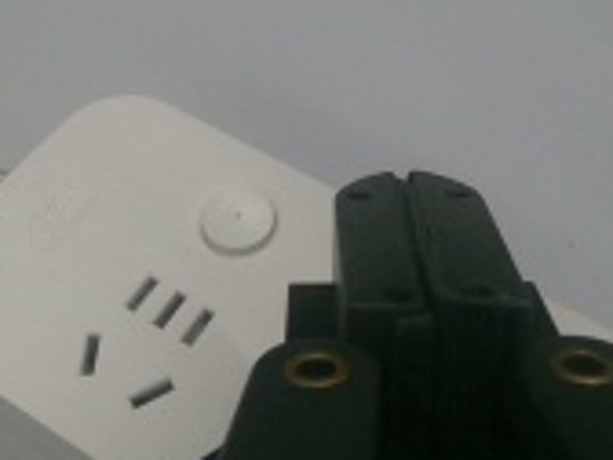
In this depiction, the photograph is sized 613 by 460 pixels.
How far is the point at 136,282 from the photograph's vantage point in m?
0.15

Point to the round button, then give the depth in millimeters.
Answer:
(238, 224), 154 millimeters

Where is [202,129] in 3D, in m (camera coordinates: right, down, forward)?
(-0.022, -0.021, 0.167)

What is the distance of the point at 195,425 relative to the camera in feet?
0.45

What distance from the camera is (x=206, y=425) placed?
13.5 centimetres

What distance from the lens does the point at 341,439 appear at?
0.06 meters

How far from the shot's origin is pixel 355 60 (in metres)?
0.22

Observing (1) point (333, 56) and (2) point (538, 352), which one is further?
(1) point (333, 56)

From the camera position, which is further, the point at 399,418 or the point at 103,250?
the point at 103,250

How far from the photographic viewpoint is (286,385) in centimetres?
6.7

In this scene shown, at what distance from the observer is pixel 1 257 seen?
0.15m

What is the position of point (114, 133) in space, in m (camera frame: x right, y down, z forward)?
(-0.040, -0.020, 0.166)

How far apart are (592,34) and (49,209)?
0.519 feet

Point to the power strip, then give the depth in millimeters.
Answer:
[93, 301], 147 millimeters

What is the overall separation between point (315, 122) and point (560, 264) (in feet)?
0.23

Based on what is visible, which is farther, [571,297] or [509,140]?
[509,140]

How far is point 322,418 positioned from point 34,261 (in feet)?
0.34

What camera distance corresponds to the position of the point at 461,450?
0.07 meters

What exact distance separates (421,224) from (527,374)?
0.02 metres
